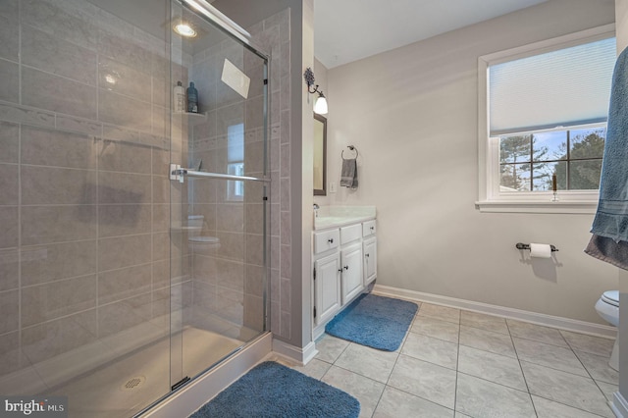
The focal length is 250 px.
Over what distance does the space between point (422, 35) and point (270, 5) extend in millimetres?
1535

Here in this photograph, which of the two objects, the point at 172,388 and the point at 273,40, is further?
the point at 273,40

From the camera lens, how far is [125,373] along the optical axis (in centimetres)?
145

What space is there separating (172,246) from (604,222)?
2.37 meters

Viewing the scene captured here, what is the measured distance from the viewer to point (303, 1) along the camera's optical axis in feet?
4.99

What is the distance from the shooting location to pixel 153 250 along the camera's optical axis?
188 cm

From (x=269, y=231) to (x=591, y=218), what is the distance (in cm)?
236

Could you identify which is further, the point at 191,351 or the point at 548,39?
the point at 548,39

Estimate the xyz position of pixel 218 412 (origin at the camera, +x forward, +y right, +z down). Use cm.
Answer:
(119, -45, 97)

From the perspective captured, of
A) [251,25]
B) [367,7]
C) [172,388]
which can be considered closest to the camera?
[172,388]

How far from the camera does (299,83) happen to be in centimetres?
154

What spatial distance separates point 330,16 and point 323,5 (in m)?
0.13

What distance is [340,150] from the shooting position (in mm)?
2873

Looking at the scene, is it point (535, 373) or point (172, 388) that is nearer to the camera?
point (172, 388)

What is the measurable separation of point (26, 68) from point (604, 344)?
3963 mm

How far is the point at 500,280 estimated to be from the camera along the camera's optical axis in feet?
7.11

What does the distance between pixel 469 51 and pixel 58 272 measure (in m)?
3.47

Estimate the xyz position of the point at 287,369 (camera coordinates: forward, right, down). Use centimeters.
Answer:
(150, -16, 96)

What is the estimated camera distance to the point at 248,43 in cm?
155

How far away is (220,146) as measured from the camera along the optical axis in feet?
5.64

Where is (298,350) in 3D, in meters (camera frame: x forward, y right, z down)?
(1.58, -0.10, 0.89)

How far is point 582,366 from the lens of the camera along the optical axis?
152 centimetres

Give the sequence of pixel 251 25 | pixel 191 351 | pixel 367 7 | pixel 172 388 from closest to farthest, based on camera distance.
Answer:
pixel 172 388 → pixel 191 351 → pixel 251 25 → pixel 367 7
